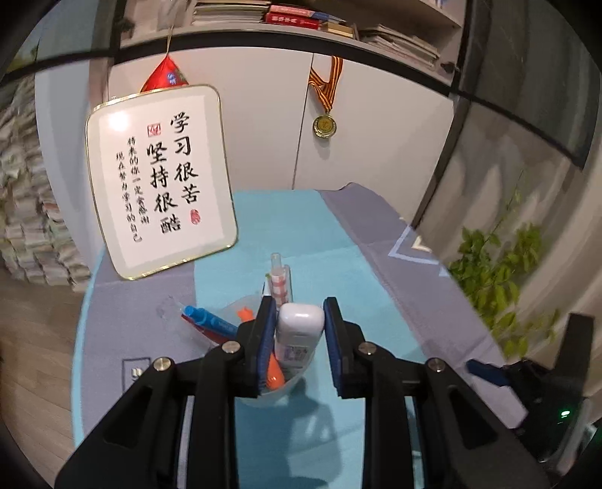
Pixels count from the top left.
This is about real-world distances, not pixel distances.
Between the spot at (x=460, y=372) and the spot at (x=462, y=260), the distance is 0.386 meters.
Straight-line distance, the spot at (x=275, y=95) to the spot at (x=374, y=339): 0.551 meters.
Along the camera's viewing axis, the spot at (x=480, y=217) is 0.640 meters out.
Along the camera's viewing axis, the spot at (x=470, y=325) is 0.276 meters out.
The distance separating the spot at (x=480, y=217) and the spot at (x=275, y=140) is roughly 0.732 meters.
